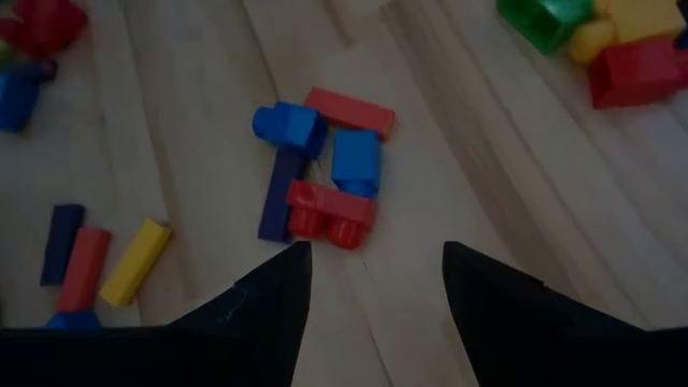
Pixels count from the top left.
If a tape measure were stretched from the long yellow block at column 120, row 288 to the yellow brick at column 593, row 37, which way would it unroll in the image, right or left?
Right.
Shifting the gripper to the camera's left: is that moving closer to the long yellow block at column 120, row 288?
Yes.
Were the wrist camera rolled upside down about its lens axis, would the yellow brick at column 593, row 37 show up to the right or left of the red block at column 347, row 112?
Left.
